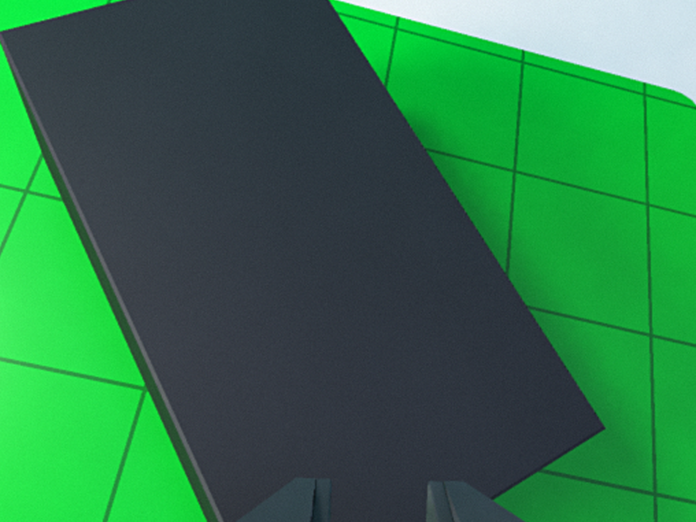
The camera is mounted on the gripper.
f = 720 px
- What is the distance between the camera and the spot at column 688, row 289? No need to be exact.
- 258 millimeters
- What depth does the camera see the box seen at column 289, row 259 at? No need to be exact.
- 167 millimeters
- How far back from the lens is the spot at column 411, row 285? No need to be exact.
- 169 millimeters
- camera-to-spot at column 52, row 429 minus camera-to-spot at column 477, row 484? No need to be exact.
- 48 millimeters
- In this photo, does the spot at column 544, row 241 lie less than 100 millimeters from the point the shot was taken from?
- No
